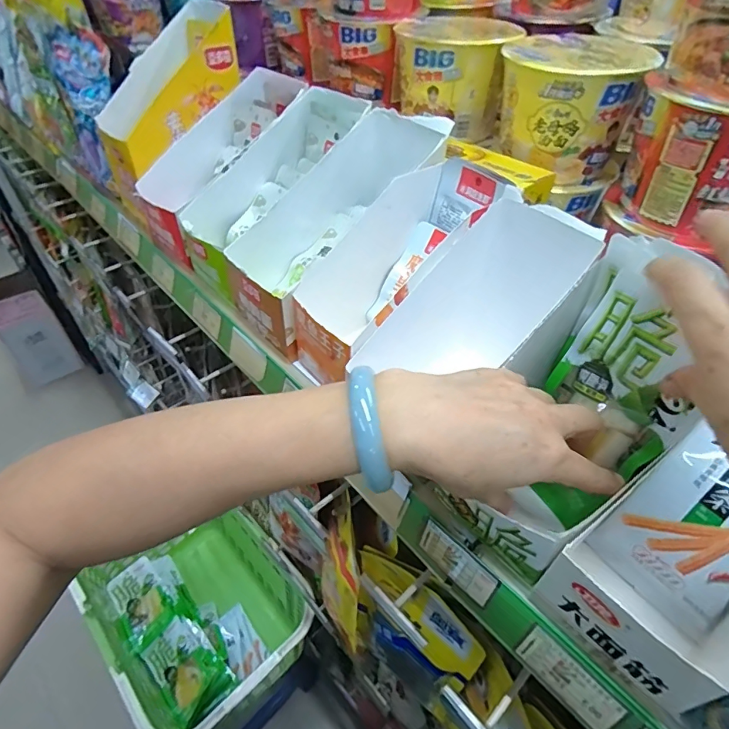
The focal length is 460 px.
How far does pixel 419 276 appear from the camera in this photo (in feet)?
1.14

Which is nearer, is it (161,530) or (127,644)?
(161,530)

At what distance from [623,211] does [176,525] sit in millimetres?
472

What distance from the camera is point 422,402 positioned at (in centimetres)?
23.0

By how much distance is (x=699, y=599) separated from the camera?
280 millimetres

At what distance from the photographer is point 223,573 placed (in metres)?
1.03

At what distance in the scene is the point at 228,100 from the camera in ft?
1.85

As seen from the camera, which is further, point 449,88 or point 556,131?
point 449,88

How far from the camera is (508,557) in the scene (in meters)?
0.29

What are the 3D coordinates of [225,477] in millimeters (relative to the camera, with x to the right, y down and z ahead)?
(-69, 56, 227)

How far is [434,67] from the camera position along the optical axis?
1.655ft

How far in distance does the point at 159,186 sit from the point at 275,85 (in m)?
0.19

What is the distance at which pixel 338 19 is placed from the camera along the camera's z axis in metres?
0.58

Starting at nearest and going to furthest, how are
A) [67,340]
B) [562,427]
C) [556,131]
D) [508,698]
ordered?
[562,427], [508,698], [556,131], [67,340]

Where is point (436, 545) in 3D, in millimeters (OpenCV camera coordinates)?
(51, 128, 323)

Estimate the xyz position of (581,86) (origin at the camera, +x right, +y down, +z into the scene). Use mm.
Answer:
(196, -251, 412)

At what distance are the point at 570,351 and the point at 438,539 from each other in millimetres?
162

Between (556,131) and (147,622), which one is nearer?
(556,131)

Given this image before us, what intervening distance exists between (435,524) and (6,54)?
41.80 inches

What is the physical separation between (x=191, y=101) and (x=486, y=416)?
1.725 feet

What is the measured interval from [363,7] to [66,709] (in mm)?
1065

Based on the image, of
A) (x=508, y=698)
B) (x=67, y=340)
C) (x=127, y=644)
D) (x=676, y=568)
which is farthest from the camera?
(x=67, y=340)

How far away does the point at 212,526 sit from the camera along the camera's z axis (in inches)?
43.72
